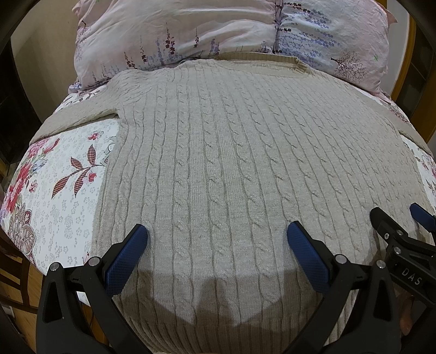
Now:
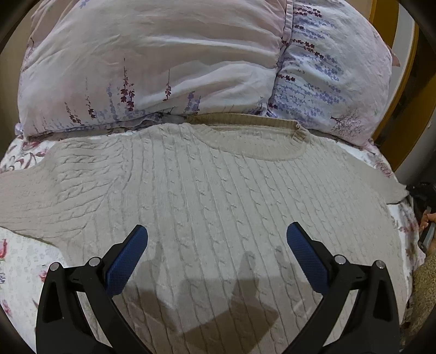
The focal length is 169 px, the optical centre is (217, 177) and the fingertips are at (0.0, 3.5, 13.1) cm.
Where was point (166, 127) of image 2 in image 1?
[197, 61]
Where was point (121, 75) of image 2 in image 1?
[165, 32]
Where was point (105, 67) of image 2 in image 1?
[153, 28]
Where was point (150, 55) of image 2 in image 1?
[182, 20]
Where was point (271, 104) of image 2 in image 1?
[277, 51]
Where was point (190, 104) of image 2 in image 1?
[213, 47]
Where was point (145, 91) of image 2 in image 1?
[181, 41]
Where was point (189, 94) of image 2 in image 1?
[211, 41]
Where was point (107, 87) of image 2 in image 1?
[156, 40]
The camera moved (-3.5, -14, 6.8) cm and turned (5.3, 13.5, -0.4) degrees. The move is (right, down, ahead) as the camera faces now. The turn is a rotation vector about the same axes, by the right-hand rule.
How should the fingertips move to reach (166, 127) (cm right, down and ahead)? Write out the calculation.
Match in image 1: (197, 61)
Lens distortion: too large to triangulate
Depth ~ 21.6 cm
Right of the camera ~ -6.9 cm
Down from the camera ~ -6.8 cm
Offset = (right, down, depth) - fingertips = (-6.9, -6.8, 21.6) - (0.0, 3.5, 13.1) = (-6.9, -10.3, 8.5) cm
Is that point where the fingertips would close? no
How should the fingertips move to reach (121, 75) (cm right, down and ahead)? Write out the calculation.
Match in image 1: (165, 32)
Lens distortion: too large to triangulate
Depth ~ 15.8 cm
Right of the camera ~ -12.1 cm
Down from the camera ~ -12.8 cm
Offset = (right, down, depth) - fingertips = (-12.1, -12.8, 15.8) - (0.0, 3.5, 13.1) = (-12.1, -16.3, 2.7) cm
Is that point where the fingertips would close? no
